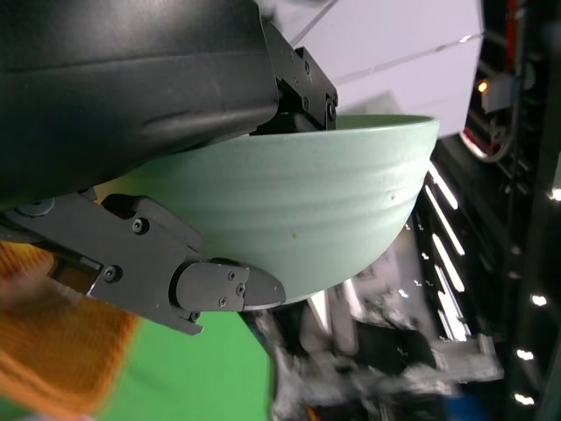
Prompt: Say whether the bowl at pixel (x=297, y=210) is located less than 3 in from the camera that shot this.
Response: no

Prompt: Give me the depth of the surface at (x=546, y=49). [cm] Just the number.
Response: 324

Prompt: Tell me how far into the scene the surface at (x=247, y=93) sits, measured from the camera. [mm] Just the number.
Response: 107

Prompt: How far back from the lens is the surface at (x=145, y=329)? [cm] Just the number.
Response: 44

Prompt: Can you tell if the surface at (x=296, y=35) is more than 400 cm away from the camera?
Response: no

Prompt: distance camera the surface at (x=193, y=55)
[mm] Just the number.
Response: 90

